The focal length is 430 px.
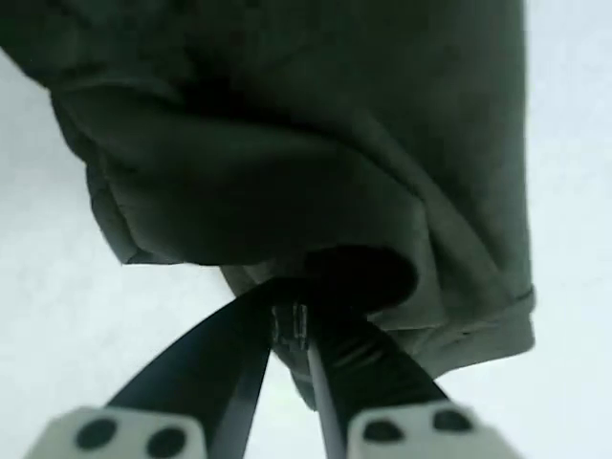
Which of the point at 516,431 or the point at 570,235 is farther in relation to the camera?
the point at 516,431

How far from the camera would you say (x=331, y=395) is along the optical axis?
8.5 cm

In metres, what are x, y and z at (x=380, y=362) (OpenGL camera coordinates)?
(0.014, -0.029, -0.094)

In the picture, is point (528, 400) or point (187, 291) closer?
point (187, 291)

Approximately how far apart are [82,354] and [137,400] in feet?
0.35

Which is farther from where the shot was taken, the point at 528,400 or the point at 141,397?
the point at 528,400

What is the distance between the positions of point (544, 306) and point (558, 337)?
2.1 cm

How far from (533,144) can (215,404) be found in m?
0.14

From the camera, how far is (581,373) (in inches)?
8.21

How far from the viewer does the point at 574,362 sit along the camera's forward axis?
20.5cm

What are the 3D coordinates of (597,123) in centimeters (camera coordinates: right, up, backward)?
(10.2, 3.8, -15.6)

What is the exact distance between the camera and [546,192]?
0.17 meters

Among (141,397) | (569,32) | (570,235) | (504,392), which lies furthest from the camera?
(504,392)

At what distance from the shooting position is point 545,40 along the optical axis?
5.56 inches

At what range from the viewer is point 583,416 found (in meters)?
0.22

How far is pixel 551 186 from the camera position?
16.4 centimetres

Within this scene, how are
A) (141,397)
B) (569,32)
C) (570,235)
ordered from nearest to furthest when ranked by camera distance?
(141,397) < (569,32) < (570,235)

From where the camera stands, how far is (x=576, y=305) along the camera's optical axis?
190 mm

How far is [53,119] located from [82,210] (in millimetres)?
31

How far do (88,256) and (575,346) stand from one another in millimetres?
211

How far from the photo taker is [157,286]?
0.527ft

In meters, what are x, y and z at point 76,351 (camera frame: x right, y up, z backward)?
(-0.093, -0.047, -0.168)
